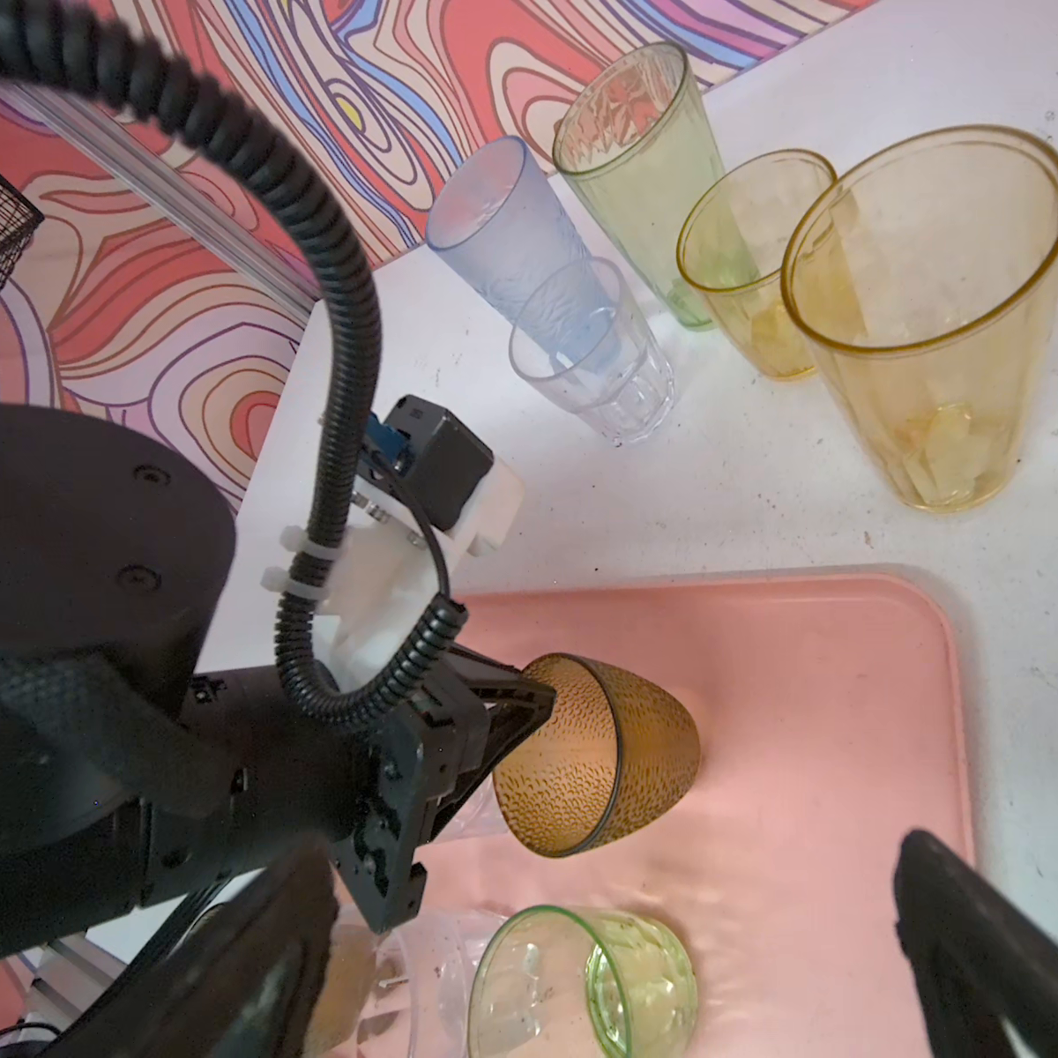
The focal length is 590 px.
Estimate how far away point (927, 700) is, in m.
0.257
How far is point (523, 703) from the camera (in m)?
0.253
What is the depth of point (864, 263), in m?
0.233
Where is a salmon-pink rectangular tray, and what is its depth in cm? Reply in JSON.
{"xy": [805, 666], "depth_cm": 29.0}
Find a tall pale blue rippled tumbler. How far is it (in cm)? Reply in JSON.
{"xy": [499, 229], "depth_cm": 34.5}
